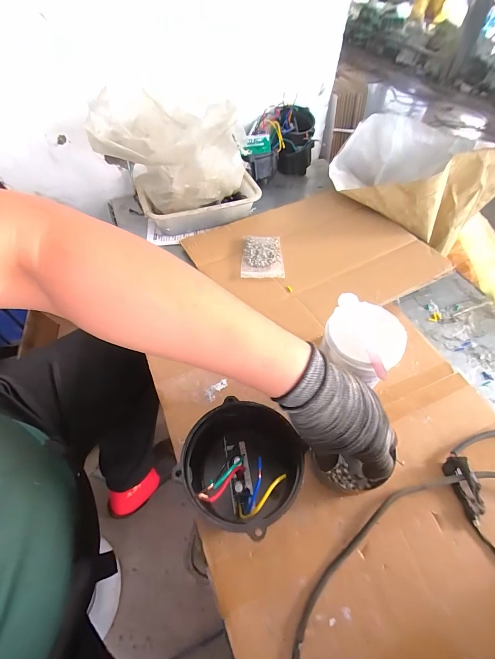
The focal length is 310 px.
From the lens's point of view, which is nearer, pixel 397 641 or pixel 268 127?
pixel 397 641

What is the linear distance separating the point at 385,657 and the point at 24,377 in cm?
57.6

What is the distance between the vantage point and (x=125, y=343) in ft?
0.89

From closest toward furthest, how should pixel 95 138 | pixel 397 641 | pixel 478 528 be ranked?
pixel 397 641 < pixel 478 528 < pixel 95 138

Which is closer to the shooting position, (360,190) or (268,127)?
(360,190)

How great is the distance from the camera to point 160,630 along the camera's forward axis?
2.226 feet

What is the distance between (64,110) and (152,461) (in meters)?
0.80

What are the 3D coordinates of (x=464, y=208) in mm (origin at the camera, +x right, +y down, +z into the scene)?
(459, -256, 648)

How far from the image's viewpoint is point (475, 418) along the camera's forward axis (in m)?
0.43

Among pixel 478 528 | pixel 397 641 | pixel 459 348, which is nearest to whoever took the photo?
pixel 397 641

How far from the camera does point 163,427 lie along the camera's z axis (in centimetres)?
98.3

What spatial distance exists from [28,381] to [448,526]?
0.61 m

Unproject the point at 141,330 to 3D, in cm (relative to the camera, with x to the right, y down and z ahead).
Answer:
(-8.7, 0.1, 25.1)

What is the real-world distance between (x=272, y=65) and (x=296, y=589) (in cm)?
82.1

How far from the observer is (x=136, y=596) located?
2.393 ft

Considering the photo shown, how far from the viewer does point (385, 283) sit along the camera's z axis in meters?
0.59

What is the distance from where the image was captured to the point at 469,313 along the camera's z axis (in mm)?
550

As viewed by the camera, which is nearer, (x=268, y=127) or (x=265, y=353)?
(x=265, y=353)

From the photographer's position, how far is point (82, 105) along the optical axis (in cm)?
55.1

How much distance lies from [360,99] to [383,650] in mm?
1112

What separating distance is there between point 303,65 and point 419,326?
1.994 ft

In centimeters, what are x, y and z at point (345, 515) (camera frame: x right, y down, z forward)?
(11.4, 21.6, 35.5)

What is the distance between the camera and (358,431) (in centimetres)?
28.3
